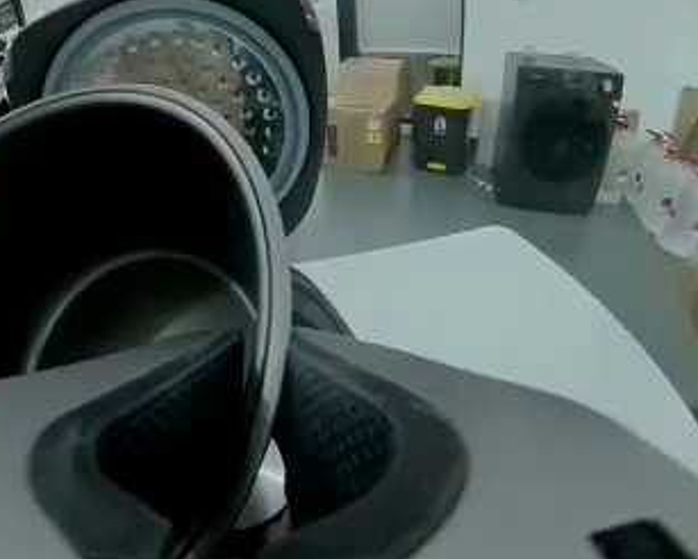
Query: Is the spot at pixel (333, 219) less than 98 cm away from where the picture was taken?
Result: no
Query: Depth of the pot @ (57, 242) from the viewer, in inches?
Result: Roughly 5.7 in.
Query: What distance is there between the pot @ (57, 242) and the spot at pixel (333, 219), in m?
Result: Estimated: 1.920 m.
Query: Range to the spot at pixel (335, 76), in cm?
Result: Looks like 271.8 cm.
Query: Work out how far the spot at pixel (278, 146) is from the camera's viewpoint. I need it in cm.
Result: Around 27.5 cm.
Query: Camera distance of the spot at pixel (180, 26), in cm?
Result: The spot at pixel (180, 26) sits about 17.5 cm away.
